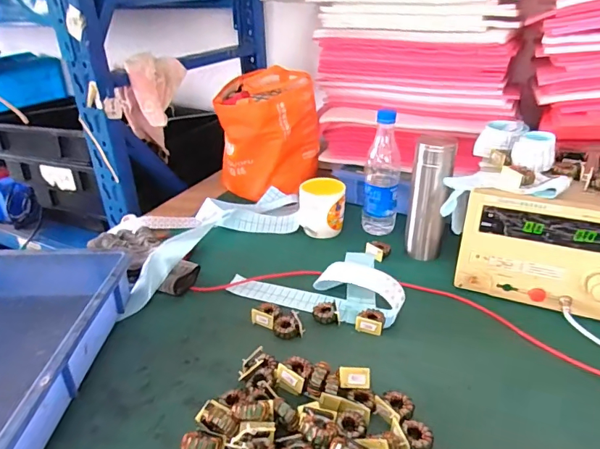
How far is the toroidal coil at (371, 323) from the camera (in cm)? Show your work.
Endpoints: (356, 317), (384, 324)
Actual size: about 4.0 cm
Size in pixels = sqrt((384 - 356)^2 + (324 - 317)^2) = 29 px
Focal length: about 440 px
Depth = focal length * actual size / size in pixels = 440 * 4.0 / 29 = 60.7 cm
